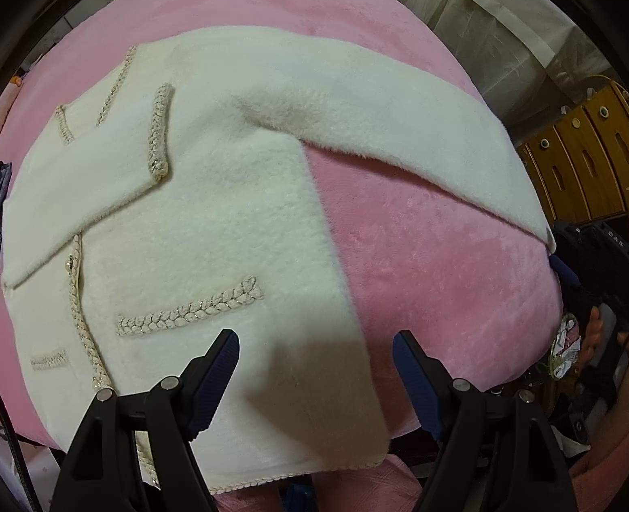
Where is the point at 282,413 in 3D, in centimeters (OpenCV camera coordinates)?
(-2.5, 12.0, 16.2)

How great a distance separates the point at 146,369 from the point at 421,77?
0.388 m

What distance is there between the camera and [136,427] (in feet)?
0.172

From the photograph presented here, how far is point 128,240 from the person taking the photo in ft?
0.558

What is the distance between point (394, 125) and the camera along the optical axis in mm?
182

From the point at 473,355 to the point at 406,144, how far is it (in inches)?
7.61

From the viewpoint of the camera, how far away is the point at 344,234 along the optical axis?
0.185 metres

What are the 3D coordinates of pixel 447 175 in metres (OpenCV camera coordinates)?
(0.114, -0.070, 0.184)

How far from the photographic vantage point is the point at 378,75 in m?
0.194

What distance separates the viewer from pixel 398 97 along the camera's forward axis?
19.1 centimetres

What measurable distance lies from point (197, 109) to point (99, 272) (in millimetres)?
171

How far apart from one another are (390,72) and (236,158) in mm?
180

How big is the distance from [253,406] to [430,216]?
20.7 centimetres

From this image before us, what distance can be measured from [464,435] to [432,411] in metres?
0.019

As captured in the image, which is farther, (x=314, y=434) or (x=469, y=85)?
(x=469, y=85)

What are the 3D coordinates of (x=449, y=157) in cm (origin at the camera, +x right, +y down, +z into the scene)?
(12.0, -9.0, 18.7)

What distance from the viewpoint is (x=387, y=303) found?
0.592 feet

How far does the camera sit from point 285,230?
0.177 metres

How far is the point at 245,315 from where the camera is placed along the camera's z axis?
16.9cm
